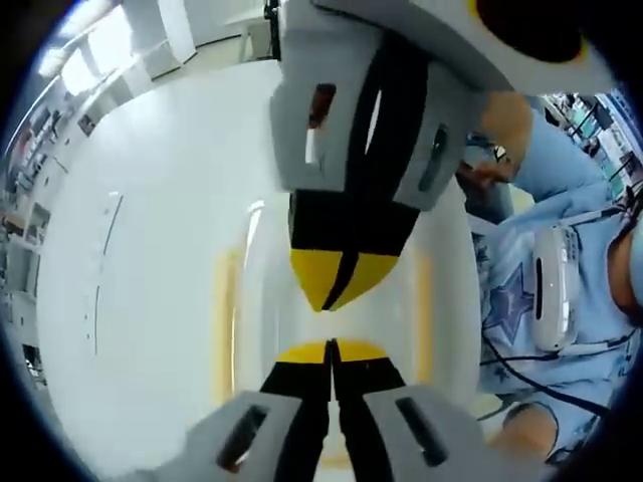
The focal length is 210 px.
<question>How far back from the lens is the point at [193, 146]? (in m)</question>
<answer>The point at [193, 146] sits about 0.271 m away.</answer>
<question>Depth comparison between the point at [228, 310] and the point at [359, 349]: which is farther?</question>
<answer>The farther one is the point at [228, 310].</answer>
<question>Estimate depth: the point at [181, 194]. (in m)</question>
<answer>Looks like 0.238 m.</answer>
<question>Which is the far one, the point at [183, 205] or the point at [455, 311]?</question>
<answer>The point at [183, 205] is further.</answer>
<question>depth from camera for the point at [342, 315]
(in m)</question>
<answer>The depth is 0.195 m.</answer>
